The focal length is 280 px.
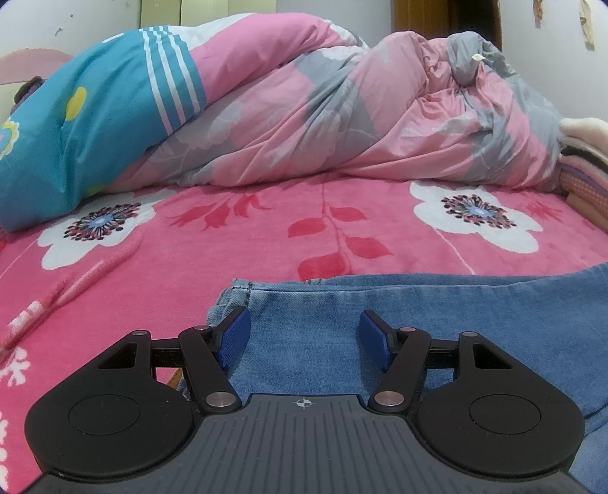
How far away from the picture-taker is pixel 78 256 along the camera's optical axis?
265 mm

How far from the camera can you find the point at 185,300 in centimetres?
21.0

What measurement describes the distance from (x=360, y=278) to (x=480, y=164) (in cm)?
44.2

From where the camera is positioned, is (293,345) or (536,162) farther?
(536,162)

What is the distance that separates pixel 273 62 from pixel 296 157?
0.191m

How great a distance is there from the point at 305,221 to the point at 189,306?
7.32 inches

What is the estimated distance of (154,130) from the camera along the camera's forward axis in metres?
0.361

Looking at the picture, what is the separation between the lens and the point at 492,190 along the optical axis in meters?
0.481

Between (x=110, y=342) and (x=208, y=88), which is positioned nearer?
(x=110, y=342)

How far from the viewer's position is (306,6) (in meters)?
1.750

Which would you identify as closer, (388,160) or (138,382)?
(138,382)

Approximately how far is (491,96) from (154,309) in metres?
0.755

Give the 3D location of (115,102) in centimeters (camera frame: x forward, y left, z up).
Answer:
(31.4, 28.3, 22.2)

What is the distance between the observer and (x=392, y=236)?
12.52 inches

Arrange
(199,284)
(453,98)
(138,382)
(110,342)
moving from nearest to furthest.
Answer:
1. (138,382)
2. (110,342)
3. (199,284)
4. (453,98)

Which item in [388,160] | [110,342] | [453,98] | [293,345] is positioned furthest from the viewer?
[453,98]

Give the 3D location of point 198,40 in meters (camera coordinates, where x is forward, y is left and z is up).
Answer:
(0.363, 0.181, 0.359)

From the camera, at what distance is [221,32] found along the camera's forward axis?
0.369 meters

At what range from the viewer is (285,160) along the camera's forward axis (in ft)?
1.378

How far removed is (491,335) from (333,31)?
0.640m

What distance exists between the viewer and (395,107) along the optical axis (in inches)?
18.22

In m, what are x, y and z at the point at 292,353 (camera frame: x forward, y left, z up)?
(0.134, 0.006, -0.050)

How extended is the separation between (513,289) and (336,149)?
350 mm
